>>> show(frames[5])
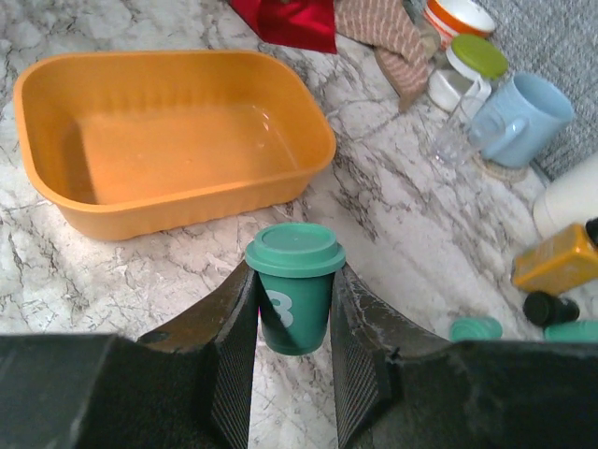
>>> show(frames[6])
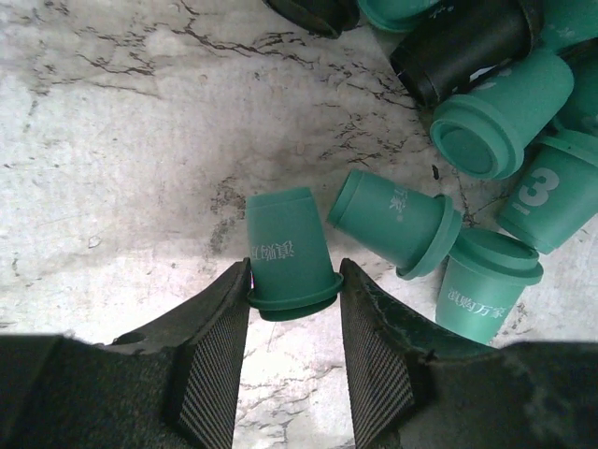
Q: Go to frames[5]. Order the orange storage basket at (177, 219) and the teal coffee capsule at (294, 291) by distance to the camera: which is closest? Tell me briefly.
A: the teal coffee capsule
